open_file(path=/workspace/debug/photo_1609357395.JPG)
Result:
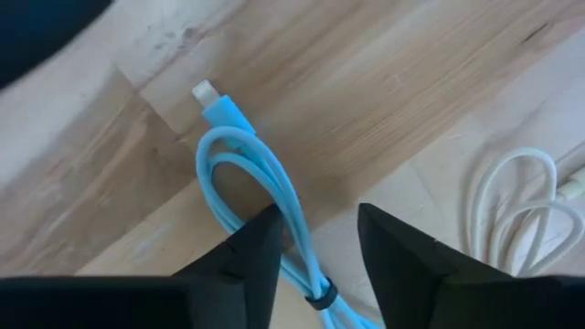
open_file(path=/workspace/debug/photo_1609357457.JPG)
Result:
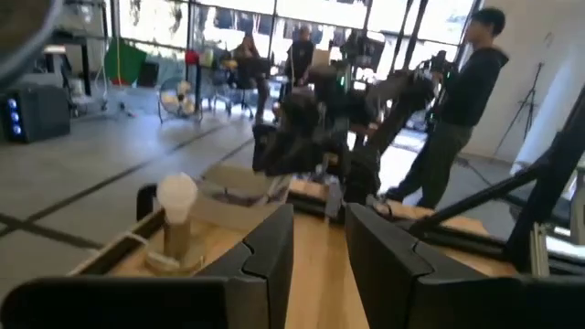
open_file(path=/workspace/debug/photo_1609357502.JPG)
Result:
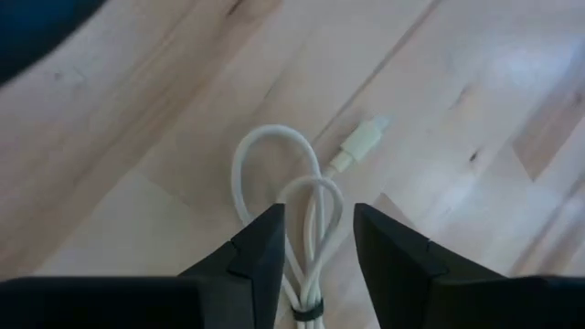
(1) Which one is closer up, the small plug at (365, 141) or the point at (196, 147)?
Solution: point at (196, 147)
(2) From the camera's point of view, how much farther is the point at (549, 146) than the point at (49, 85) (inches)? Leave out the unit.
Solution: 3.8
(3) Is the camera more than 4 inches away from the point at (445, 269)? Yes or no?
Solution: No.
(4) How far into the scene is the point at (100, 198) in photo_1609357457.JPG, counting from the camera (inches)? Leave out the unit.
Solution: 84.7
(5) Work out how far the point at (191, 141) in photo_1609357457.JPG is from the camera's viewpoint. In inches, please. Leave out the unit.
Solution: 140.9
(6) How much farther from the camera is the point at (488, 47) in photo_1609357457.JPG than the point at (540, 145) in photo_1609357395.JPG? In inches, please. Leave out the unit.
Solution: 71.6
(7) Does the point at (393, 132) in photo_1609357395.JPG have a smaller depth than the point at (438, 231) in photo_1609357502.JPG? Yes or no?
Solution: Yes.
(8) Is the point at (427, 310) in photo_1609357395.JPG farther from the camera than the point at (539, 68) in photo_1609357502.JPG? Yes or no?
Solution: No.
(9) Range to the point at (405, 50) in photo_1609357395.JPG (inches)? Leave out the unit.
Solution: 3.8
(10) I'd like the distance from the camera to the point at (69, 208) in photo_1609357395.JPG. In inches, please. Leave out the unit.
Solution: 3.6
